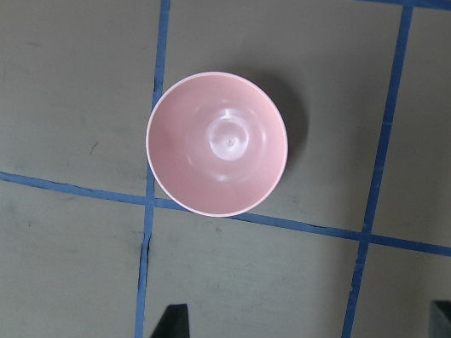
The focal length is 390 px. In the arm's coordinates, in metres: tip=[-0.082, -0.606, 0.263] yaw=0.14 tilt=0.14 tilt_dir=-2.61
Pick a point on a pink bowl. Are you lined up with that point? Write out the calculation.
Pink bowl: at (216, 139)
Spot straight below the gripper: (317, 186)
Error right in the image ≈ -0.106 m
Error up in the image ≈ 0.050 m
Image right, in the arm's axes = (cos(yaw), sin(yaw)) = (cos(0.14), sin(0.14)) = (0.990, 0.140)
Image up, in the arm's axes = (-sin(yaw), cos(yaw)) = (-0.140, 0.990)
Move = error right × image right + error up × image up = -0.106 × (0.990, 0.140) + 0.050 × (-0.140, 0.990) = (-0.112, 0.035) m
Target = tip + move = (-0.082, -0.606) + (-0.112, 0.035) = (-0.194, -0.571) m
Length of the move = √((-0.112)² + 0.035²) = 0.117 m
Lined up (within 0.02 m)? 0.117 ≥ 0.02, so no
